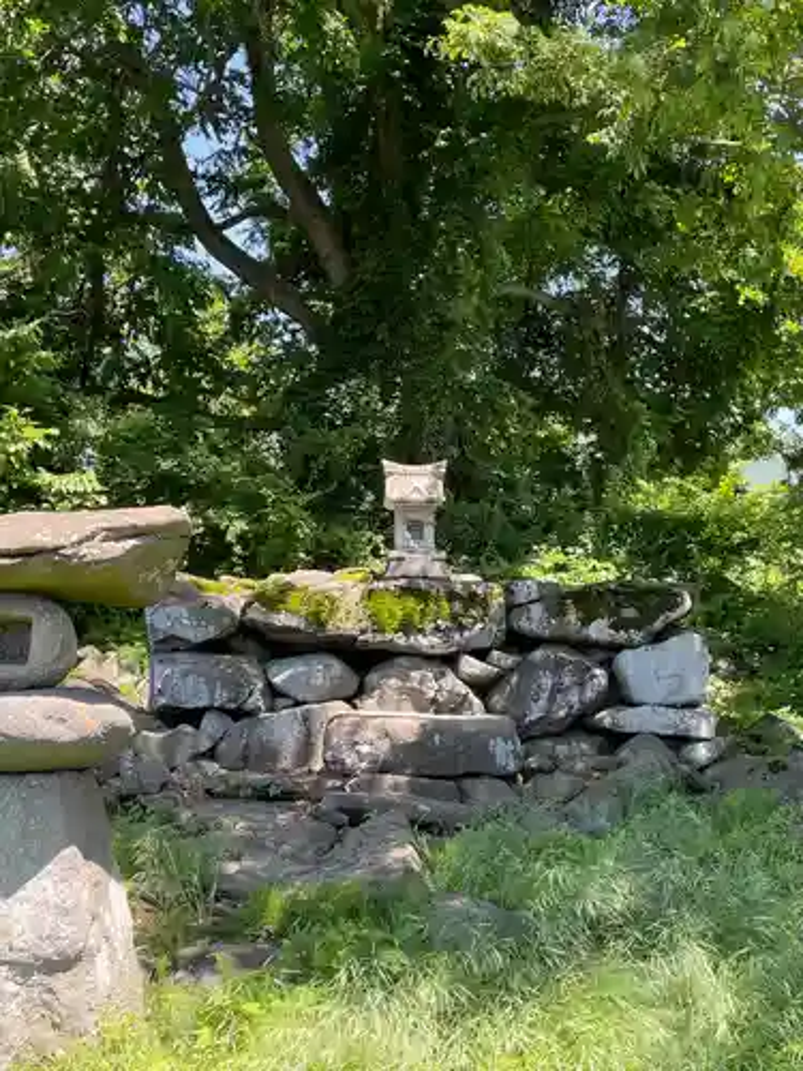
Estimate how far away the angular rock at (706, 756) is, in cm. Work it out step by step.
Endpoints: (677, 755), (728, 744)
True size ≈ 35.3 cm
Apparent size = sqrt((728 - 677)^2 + (755 - 744)^2) = 52 px
Focal length ≈ 1120 px
Depth = focal length * true size / apparent size = 1120 * 35.3 / 52 = 760.3 cm
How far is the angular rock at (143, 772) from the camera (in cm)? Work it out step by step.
Endpoints: (117, 775), (170, 775)
True size ≈ 31.1 cm
Apparent size = 170 - 117 = 53 px
Depth = focal length * true size / apparent size = 1120 * 31.1 / 53 = 657.2 cm
